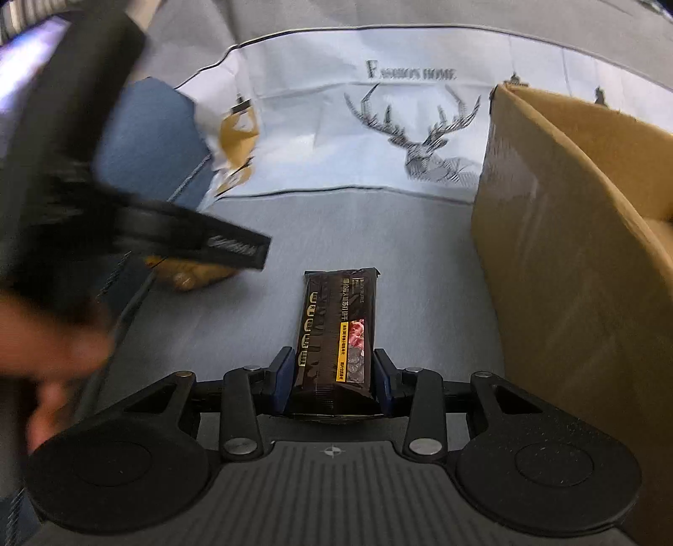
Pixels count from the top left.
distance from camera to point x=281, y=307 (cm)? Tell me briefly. It's about 21.8 cm away.
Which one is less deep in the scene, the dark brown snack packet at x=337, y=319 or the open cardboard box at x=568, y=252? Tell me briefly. Pretty sure it's the open cardboard box.
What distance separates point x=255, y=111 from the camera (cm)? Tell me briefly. Estimated at 37.9 cm.
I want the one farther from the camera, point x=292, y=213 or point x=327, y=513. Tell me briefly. It's point x=292, y=213.
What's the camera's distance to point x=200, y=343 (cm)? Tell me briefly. 20.4 cm, roughly.
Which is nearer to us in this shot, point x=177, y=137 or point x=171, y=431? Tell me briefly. Point x=171, y=431, by the look of it.
